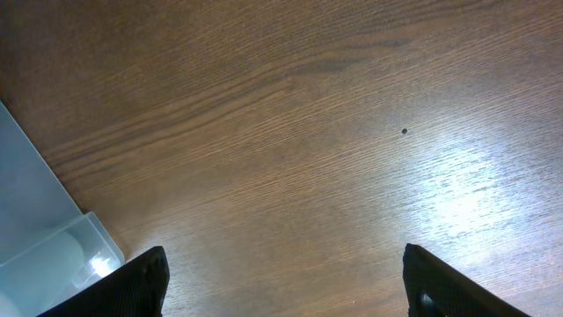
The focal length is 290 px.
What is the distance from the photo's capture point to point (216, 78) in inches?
9.70

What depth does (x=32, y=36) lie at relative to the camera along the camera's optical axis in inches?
9.57

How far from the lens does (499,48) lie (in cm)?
22.8

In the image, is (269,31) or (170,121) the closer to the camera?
(269,31)

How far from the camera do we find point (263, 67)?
9.51 inches

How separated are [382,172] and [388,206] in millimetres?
37

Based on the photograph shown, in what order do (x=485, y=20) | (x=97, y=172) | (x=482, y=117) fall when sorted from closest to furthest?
(x=485, y=20) < (x=482, y=117) < (x=97, y=172)

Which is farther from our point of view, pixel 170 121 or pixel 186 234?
pixel 186 234

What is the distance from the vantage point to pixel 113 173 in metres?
0.279

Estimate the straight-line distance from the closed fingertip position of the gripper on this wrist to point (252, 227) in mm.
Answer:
201

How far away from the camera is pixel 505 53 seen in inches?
9.01

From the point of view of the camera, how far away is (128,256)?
310mm

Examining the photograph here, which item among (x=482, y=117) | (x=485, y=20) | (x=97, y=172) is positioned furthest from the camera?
(x=97, y=172)

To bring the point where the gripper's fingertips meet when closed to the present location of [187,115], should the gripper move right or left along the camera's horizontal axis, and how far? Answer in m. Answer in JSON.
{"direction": "left", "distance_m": 0.082}

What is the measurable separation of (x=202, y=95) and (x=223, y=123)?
0.030 metres

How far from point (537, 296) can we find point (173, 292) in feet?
1.289

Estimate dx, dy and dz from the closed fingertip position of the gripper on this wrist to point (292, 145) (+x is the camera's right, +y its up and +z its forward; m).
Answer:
(0.013, 0.046, 0.167)

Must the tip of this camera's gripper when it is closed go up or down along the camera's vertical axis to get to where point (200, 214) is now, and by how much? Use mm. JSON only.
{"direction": "down", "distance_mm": 23}

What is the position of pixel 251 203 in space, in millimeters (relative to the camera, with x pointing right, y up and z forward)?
(-27, -46, 282)

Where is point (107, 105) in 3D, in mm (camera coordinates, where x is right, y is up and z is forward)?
(-156, 48, 258)

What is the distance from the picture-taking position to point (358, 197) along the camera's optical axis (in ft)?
0.901

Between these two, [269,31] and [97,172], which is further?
[97,172]

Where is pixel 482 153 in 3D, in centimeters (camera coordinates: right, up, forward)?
(18.4, 0.4, 25.5)

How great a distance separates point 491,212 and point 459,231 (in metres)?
0.033

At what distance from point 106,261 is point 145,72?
8.18 inches

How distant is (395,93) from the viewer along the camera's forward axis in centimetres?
24.3

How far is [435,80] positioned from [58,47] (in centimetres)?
32.4
